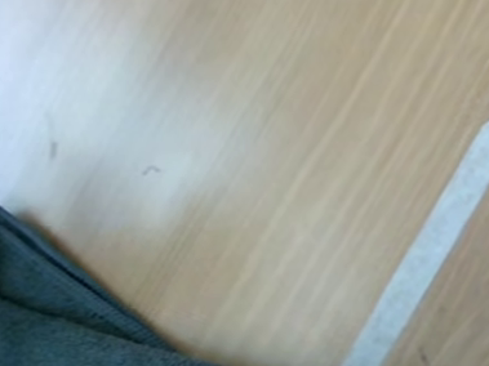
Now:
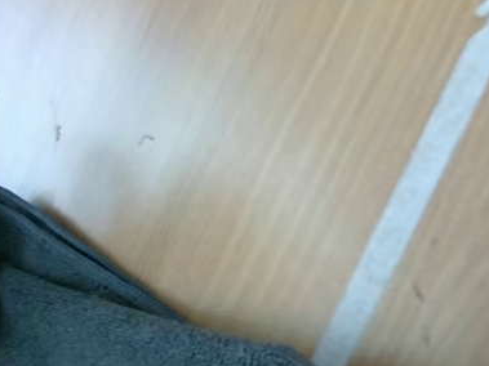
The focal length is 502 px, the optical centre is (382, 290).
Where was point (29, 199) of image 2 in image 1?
[15, 212]
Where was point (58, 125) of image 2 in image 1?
[54, 141]
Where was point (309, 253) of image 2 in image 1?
[317, 306]
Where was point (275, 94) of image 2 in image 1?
[290, 146]
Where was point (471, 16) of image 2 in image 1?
[486, 103]
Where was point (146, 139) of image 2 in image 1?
[151, 170]
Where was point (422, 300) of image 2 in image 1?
[427, 365]
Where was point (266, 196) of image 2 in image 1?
[276, 245]
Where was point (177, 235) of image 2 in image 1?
[180, 271]
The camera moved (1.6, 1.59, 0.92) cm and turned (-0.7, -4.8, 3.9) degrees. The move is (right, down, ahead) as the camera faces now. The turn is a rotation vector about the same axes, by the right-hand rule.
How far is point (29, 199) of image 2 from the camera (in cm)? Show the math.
Same point in image 1: (15, 212)
Lens distortion: too large to triangulate
Depth ≈ 24.6 cm
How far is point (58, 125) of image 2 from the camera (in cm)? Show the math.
Same point in image 1: (54, 141)
Lens distortion: small
With the camera's turn undone = (54, 141) rotated by (0.7, 4.8, -3.9) degrees = (101, 162)
Disparity in x = 101 − 58 = 43 px
Pixels from centre = 101 − 382 = -281 px
Depth = (focal length × move right − pixels from centre × move ahead) / disparity = (502 × 1.6 − (-281) × 0.92) / 43 = (803.2 − (-258.52)) / 43 = 1061.72 / 43 = 24.7 cm
